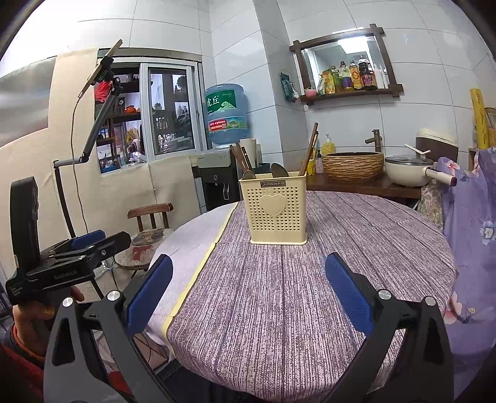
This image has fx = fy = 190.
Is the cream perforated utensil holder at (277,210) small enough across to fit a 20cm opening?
Yes
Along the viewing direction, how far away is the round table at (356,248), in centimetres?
34.7cm
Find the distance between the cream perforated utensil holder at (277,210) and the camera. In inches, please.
15.8in
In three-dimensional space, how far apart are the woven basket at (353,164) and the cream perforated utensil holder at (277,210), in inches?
25.7in
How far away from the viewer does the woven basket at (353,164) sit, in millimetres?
827mm
